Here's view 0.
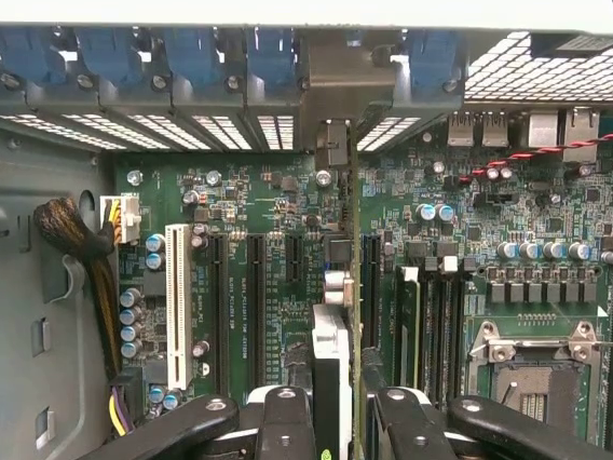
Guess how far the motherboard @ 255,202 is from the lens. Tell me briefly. Approximately 22.9 cm.
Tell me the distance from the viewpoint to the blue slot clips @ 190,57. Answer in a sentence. It's roughly 10.5 cm from the lens.
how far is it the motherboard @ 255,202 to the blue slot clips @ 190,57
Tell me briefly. Straight line: 12.7 cm.
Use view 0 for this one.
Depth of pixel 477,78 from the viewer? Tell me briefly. About 16.0 cm from the camera.
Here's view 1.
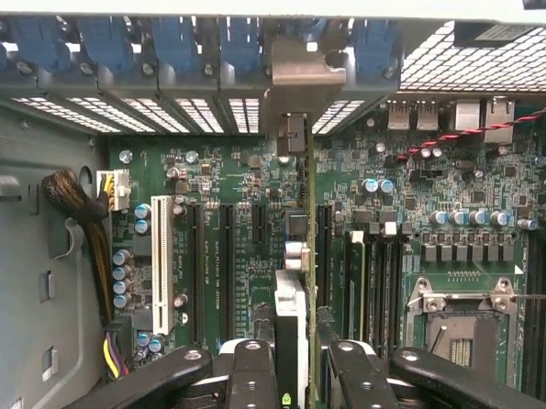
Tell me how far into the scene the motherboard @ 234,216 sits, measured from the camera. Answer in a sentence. I'd estimate 23.0 cm.
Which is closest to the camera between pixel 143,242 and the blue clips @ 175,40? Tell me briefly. The blue clips @ 175,40.
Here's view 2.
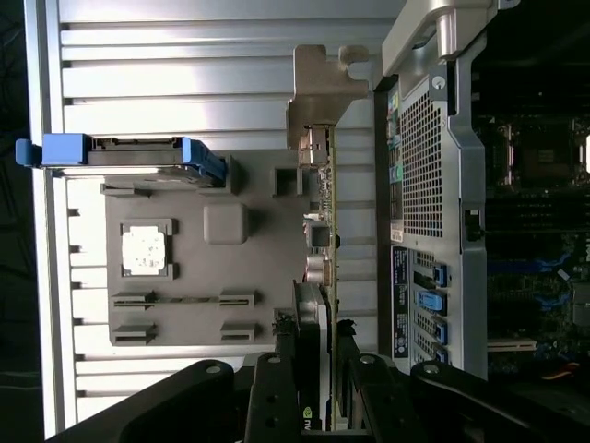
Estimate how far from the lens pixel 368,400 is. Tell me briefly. About 8.6 cm.
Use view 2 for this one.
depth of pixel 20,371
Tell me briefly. Depth: 129.1 cm.
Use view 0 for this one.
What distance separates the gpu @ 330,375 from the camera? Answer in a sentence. It's about 13.2 cm away.
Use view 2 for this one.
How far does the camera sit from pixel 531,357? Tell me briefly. Around 38.0 cm.
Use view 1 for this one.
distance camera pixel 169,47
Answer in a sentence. I'd say 10.9 cm.
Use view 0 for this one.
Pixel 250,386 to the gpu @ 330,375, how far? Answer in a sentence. It comes to 11.4 cm.
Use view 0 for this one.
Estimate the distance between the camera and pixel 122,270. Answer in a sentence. Its depth is about 22.8 cm.
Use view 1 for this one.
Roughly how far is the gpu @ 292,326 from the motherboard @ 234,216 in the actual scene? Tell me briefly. Somewhere around 11.3 cm.
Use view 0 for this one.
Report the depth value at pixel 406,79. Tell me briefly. Close to 11.9 cm.
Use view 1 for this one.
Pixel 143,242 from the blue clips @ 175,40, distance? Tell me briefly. Straight line: 14.8 cm.
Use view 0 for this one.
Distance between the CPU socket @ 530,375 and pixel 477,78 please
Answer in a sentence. The distance is about 17.0 cm.
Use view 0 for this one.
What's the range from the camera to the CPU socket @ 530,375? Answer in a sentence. The depth is 23.5 cm.
